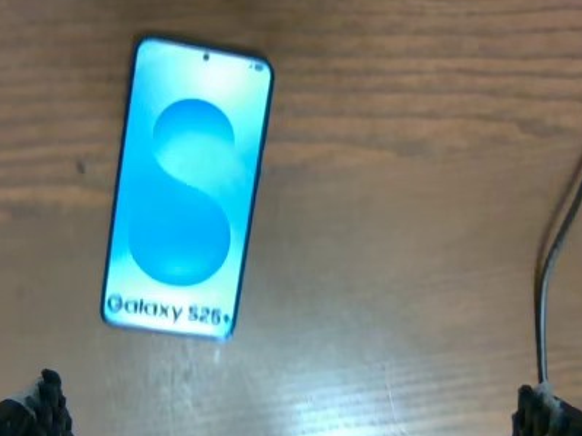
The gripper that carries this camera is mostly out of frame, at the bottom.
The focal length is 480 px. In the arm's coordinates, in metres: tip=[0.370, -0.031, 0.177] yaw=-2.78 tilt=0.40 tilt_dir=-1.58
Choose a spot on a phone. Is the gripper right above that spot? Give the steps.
Phone: pixel (196, 124)
Going straight down, the gripper lands at: (246, 281)
Offset right in the picture ≈ -0.027 m
Offset up in the picture ≈ 0.086 m
Picture right, in the arm's axes = (cos(yaw), sin(yaw)) = (cos(-2.78), sin(-2.78)) = (-0.935, -0.354)
Picture up, in the arm's axes = (-sin(yaw), cos(yaw)) = (0.354, -0.935)
Move = offset right * picture right + offset up * picture up = -0.027 * (-0.935, -0.354) + 0.086 * (0.354, -0.935) = (0.056, -0.071) m
Goal = tip + move = (0.370, -0.031) + (0.056, -0.071) = (0.426, -0.102) m
Distance to move = sqrt(0.056^2 + (-0.071)^2) = 0.090 m
Lined up (within 0.02 m)? 0.090 >= 0.02, so no
